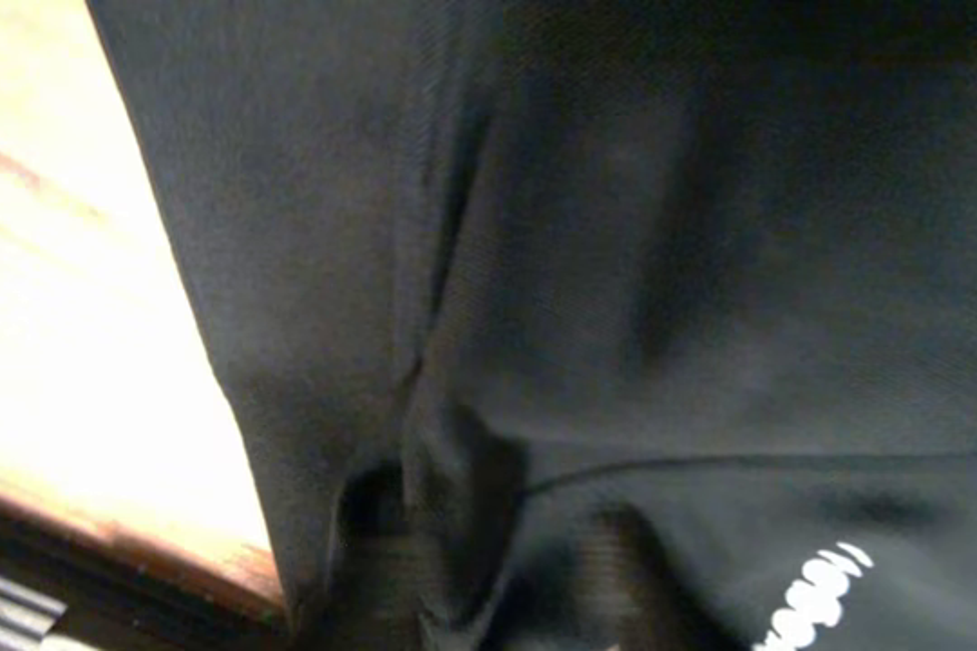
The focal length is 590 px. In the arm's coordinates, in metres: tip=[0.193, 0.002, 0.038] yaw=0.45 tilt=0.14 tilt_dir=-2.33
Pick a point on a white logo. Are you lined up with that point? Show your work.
White logo: pixel (815, 595)
Going straight down, the gripper lands at: (530, 378)
Offset right in the image ≈ 0.074 m
Offset up in the image ≈ -0.054 m
Image right, in the arm's axes = (cos(yaw), sin(yaw)) = (cos(0.45), sin(0.45)) = (0.900, 0.435)
Image up, in the arm's axes = (-sin(yaw), cos(yaw)) = (-0.435, 0.900)
Move = offset right * image right + offset up * image up = 0.074 * (0.900, 0.435) + (-0.054) * (-0.435, 0.900) = (0.090, -0.016) m
Target = tip + move = (0.193, 0.002) + (0.090, -0.016) = (0.283, -0.014) m
Distance to move = sqrt(0.090^2 + (-0.016)^2) = 0.091 m
Lined up (within 0.02 m)? 0.091 >= 0.02, so no
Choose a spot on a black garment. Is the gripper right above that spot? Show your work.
Black garment: pixel (630, 255)
Going straight down, the gripper lands at: (530, 378)
Offset right in the image ≈ 0.019 m
Offset up in the image ≈ 0.031 m
Image right, in the arm's axes = (cos(yaw), sin(yaw)) = (cos(0.45), sin(0.45)) = (0.900, 0.435)
Image up, in the arm's axes = (-sin(yaw), cos(yaw)) = (-0.435, 0.900)
Move = offset right * image right + offset up * image up = 0.019 * (0.900, 0.435) + 0.031 * (-0.435, 0.900) = (0.004, 0.036) m
Target = tip + move = (0.193, 0.002) + (0.004, 0.036) = (0.197, 0.038) m
Distance to move = sqrt(0.004^2 + 0.036^2) = 0.036 m
Lined up (within 0.02 m)? 0.036 >= 0.02, so no
